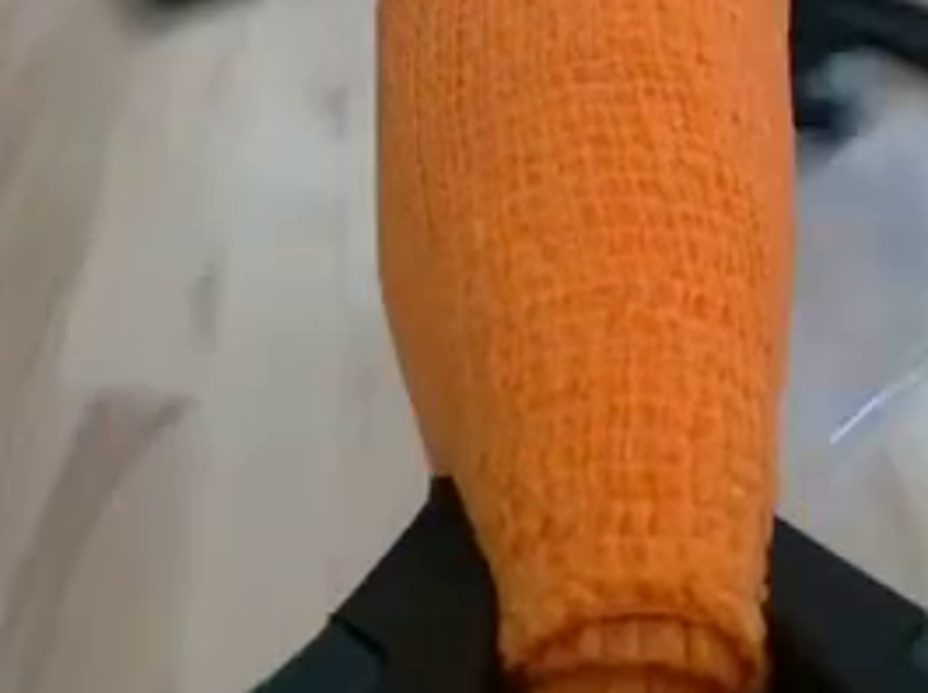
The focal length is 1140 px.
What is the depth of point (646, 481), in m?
0.08
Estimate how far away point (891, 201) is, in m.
0.61
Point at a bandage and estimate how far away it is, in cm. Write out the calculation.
Location: (590, 176)
Edges: (390, 320), (789, 320)
Span in pixels = 789 - 390 = 399 px
Physical span: about 3.5 cm
Distance from the camera = focal length * physical span / span in pixels = 1140 * 3.5 / 399 = 10.0 cm
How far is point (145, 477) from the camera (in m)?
0.32
